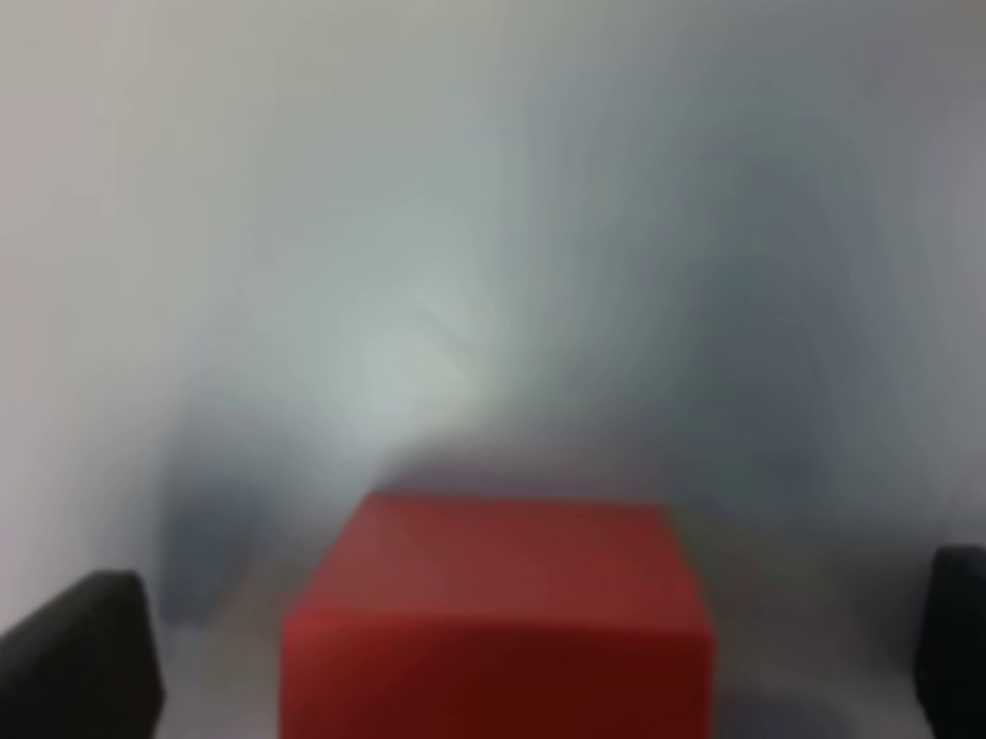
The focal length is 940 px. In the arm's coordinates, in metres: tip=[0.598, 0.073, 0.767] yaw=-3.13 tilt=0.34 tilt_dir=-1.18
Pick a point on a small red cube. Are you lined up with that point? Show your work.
Small red cube: pixel (495, 625)
Going straight down, the gripper lands at: (515, 604)
Gap right in the image ≈ -0.001 m
Gap up in the image ≈ 0.006 m (as if seen from straight overhead; perspective puts the point's pixel below the landing spot)
Image right, in the arm's axes = (cos(yaw), sin(yaw)) = (cos(-3.13), sin(-3.13)) = (-1.000, -0.012)
Image up, in the arm's axes = (-sin(yaw), cos(yaw)) = (0.012, -1.000)
Move = gap right · image right + gap up · image up = -0.001 · (-1.000, -0.012) + 0.006 · (0.012, -1.000) = (0.001, -0.006) m
New position = tip + move = (0.598, 0.073) + (0.001, -0.006) = (0.599, 0.067) m
Length of the move = √(0.001² + (-0.006)²) = 0.006 m
Lined up (within 0.02 m)? 0.006 < 0.02, so yes
